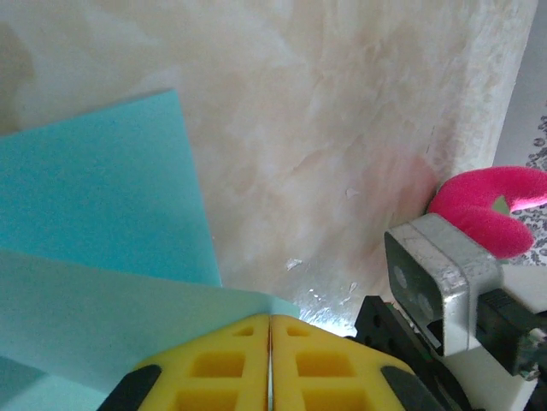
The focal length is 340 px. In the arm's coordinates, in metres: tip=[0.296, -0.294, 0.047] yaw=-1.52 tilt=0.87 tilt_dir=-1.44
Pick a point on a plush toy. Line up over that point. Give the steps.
Plush toy: pixel (466, 199)
Spot straight below the gripper: (199, 287)
Gap right in the picture ≈ 0.235 m
Gap up in the picture ≈ -0.027 m (as if seen from straight overhead; perspective puts the point's pixel above the landing spot)
Picture right, in the arm's axes = (cos(yaw), sin(yaw)) = (cos(-1.52), sin(-1.52)) = (0.051, -0.999)
Picture up, in the arm's axes = (-sin(yaw), cos(yaw)) = (0.999, 0.051)
Move = gap right · picture right + gap up · picture up = 0.235 · (0.051, -0.999) + (-0.027) · (0.999, 0.051) = (-0.015, -0.236) m
Target = tip + move = (0.296, -0.294) + (-0.015, -0.236) = (0.281, -0.530) m
Length of the move = √((-0.015)² + (-0.236)²) = 0.236 m
Lined up to begin with (within 0.02 m)? 0.236 ≥ 0.02, so no
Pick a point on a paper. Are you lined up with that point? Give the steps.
Paper: pixel (99, 188)
Spot straight below the gripper: (199, 287)
Gap right in the picture ≈ -0.026 m
Gap up in the picture ≈ 0.041 m
Picture right, in the arm's axes = (cos(yaw), sin(yaw)) = (cos(-1.52), sin(-1.52)) = (0.051, -0.999)
Picture up, in the arm's axes = (-sin(yaw), cos(yaw)) = (0.999, 0.051)
Move = gap right · picture right + gap up · picture up = -0.026 · (0.051, -0.999) + 0.041 · (0.999, 0.051) = (0.040, 0.028) m
Target = tip + move = (0.296, -0.294) + (0.040, 0.028) = (0.336, -0.266) m
Length of the move = √(0.040² + 0.028²) = 0.049 m
Lined up (within 0.02 m)? 0.049 ≥ 0.02, so no
